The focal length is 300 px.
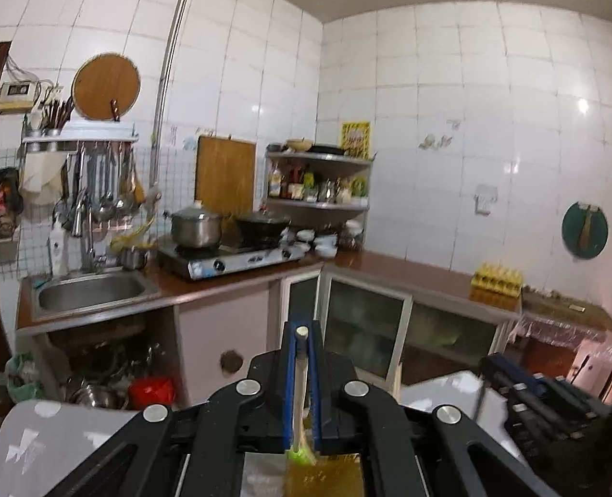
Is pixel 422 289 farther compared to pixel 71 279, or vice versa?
pixel 422 289

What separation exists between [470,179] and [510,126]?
0.455 metres

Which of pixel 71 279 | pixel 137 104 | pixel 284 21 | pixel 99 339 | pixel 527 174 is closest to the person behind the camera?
pixel 99 339

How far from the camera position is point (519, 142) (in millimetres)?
1377

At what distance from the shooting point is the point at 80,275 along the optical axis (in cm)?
105.4

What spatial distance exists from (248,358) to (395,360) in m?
0.777

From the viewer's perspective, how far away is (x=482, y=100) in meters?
1.481

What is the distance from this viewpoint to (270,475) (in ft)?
1.160

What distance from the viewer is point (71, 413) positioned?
1.160ft

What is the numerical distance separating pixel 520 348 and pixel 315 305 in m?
1.333

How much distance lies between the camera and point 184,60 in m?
1.338

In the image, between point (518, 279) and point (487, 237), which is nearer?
point (518, 279)

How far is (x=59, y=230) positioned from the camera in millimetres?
991

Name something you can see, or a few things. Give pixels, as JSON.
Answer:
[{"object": "chopstick", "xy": [300, 394]}]

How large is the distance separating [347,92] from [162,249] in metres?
1.775

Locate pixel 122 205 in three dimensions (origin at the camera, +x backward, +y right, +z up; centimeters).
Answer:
(-120.9, -86.6, 20.8)

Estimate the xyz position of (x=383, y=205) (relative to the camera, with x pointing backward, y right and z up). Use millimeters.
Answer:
(-2034, 544, 305)

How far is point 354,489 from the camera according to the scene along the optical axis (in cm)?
28.9
